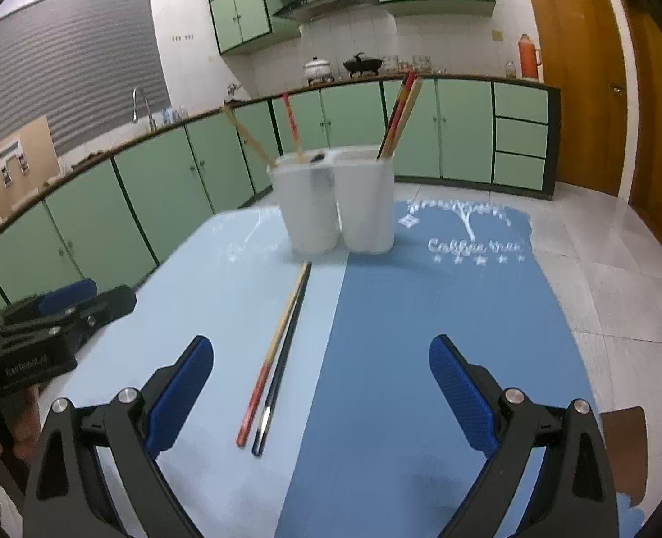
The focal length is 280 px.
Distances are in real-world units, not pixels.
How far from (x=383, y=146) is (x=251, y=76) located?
2.862 meters

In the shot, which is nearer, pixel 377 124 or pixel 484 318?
pixel 484 318

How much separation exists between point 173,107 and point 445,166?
83.23 inches

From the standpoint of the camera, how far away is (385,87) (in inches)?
59.00

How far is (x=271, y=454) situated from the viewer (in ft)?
0.548

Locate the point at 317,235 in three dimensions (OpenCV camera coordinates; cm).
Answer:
(-1.8, -4.3, 35.6)

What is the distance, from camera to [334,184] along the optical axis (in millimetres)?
306

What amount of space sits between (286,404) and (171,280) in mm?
288

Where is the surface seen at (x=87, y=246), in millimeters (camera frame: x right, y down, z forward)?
(-1204, -106, 966)

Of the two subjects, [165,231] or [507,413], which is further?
[165,231]

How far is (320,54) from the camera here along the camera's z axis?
6.324 ft

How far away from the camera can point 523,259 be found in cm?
28.9

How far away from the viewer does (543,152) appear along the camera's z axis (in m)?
1.243

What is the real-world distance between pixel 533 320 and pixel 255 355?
0.911 ft

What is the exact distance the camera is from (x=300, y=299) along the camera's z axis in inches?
11.84

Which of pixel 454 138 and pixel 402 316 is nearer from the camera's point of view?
pixel 402 316

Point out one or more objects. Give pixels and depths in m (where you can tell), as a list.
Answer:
- mat [434, 329]
- white holders [334, 203]: 0.334 m

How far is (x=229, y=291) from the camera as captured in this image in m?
0.334
